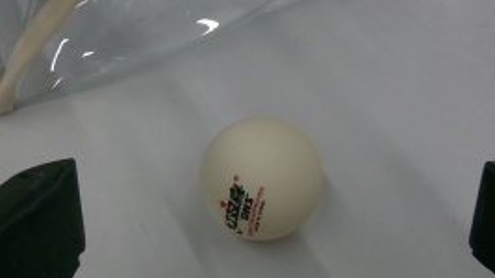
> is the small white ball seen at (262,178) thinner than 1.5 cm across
No.
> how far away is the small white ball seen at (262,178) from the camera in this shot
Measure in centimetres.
Maybe 11.4 cm.
